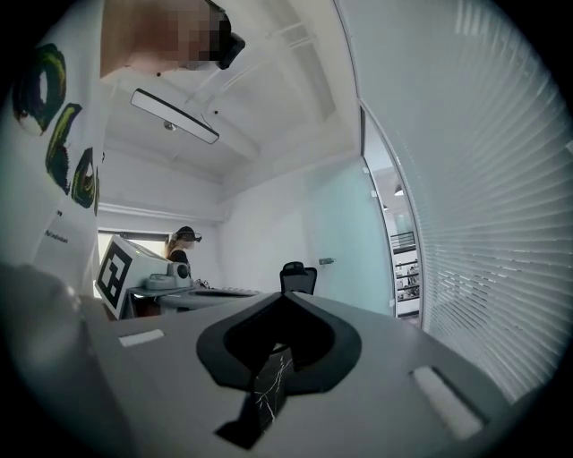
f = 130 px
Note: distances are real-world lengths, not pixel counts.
Between pixel x=241, y=236 and pixel x=380, y=229, the distance is 2.37 m.
The distance between the lens and pixel x=322, y=273 is 1.79 m.
From the lens, pixel x=291, y=165 is about 2.24 m away.
By my estimate, pixel x=208, y=118 is 1.64 m from the camera.
Measured point to point, pixel x=208, y=118 and pixel x=320, y=291 are 3.17 m apart.
The depth of pixel x=241, y=236 is 2.59 m.
Between pixel x=380, y=229 and pixel x=320, y=291, the one closer to the camera is pixel x=380, y=229.
The depth of pixel x=372, y=171 is 1.70 m.
